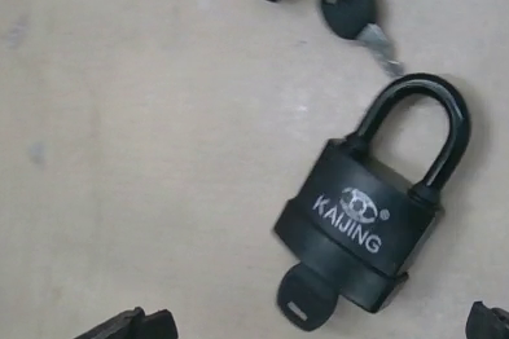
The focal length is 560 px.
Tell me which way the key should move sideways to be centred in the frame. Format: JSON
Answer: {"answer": "left"}
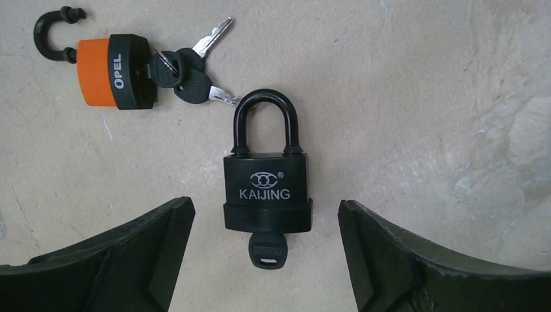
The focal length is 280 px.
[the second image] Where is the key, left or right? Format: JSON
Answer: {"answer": "left"}
